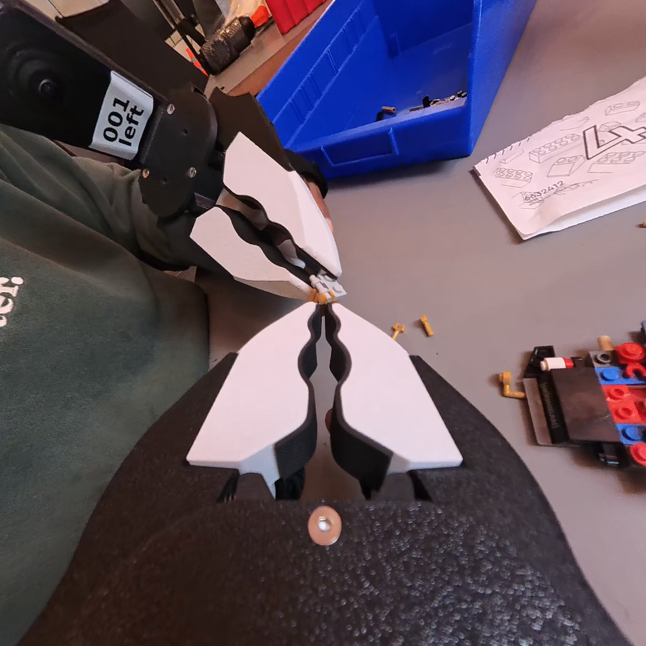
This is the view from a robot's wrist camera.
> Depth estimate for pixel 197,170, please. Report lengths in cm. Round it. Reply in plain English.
Roughly 16 cm from the viewpoint.
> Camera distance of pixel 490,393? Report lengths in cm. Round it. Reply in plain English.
That's 15 cm.
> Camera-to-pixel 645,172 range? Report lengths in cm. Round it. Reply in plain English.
16 cm.
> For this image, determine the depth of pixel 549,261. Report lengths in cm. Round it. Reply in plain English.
I'd estimate 17 cm.
